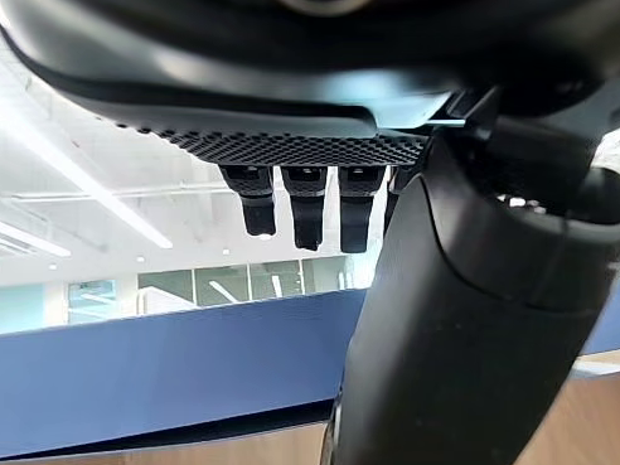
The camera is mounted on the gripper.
Relative to the camera, point (172, 134) sits at a depth of 73 mm.
The estimated depth of point (6, 445) from the camera is 88 mm.
Point (359, 354) lies at roughly 70 mm from the camera.
In this image, the depth of point (343, 408) is roughly 75 mm.
Point (395, 437) sits 65 mm from the camera.
